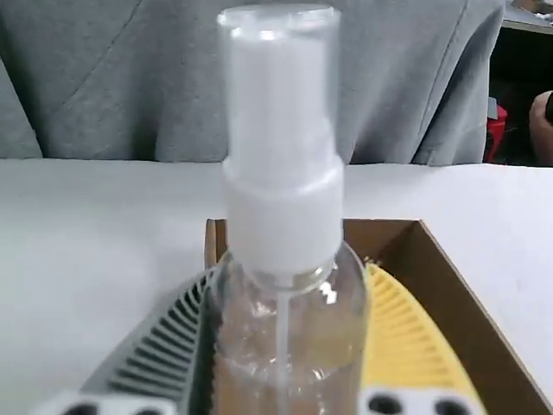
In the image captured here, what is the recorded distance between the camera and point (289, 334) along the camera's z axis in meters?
0.088

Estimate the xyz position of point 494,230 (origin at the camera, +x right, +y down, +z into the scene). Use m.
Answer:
(0.227, 0.019, 0.408)

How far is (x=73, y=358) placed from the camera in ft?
0.843

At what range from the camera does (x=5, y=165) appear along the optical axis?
421mm

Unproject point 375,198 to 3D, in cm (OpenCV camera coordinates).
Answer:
(11.0, -1.5, 43.5)

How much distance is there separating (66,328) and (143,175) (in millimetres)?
208

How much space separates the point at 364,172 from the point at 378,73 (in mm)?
114

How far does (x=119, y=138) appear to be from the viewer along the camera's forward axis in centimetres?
43.6

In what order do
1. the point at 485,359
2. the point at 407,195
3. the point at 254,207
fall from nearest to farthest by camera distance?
the point at 254,207 → the point at 485,359 → the point at 407,195

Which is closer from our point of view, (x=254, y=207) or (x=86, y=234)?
(x=254, y=207)

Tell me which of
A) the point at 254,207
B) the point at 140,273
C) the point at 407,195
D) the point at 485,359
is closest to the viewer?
the point at 254,207

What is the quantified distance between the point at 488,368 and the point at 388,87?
335 mm

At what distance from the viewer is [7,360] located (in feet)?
0.815

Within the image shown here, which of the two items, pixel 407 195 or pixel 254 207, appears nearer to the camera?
pixel 254 207

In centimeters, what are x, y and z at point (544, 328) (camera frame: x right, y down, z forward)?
(21.1, 9.2, 30.6)

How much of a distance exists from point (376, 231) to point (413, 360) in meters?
0.238

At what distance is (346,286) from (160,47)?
13.97 inches

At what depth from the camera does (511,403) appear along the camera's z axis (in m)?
0.215

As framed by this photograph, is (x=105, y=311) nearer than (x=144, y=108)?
Yes

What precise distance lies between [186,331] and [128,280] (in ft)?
0.808

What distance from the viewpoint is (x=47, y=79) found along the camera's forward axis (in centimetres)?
39.7

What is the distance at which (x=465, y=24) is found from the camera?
43.0cm

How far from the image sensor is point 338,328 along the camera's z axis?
9.0cm
